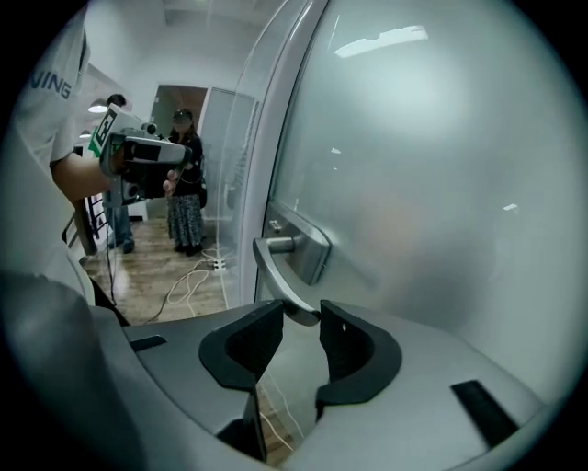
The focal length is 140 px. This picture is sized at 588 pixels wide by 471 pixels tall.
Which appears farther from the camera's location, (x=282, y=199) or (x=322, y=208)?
(x=282, y=199)

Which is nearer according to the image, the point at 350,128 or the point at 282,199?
the point at 350,128

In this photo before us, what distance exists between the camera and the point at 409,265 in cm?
9.2

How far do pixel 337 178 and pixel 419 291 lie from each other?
0.137m

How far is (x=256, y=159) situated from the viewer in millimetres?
226

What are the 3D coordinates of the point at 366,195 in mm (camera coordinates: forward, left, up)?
(123, -67, 36)

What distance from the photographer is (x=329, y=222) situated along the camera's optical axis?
162 mm

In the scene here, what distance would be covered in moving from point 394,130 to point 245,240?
0.297 metres

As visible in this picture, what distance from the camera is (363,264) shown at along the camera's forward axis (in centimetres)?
12.7

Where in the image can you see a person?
(184,179)

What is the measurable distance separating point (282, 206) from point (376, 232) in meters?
0.155

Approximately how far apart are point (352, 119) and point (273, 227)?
184 millimetres

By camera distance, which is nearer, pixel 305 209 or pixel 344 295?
pixel 344 295

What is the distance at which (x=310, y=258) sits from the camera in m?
0.167

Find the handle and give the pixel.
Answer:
(275, 273)

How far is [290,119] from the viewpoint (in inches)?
8.19

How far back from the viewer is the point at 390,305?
10.3cm

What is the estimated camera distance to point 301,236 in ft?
0.574

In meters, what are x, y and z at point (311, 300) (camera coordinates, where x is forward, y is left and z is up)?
(0.186, -0.022, -0.096)
